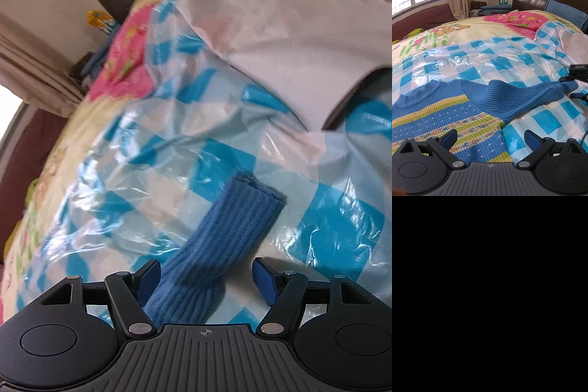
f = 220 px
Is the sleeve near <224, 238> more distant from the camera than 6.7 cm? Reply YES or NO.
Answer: YES
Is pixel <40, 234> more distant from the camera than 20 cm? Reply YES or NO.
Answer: YES
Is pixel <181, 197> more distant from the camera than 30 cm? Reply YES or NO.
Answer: NO
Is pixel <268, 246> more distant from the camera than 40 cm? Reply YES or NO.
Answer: NO
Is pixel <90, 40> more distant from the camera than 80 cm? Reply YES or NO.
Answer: YES
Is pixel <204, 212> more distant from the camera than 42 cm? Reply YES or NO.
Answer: NO
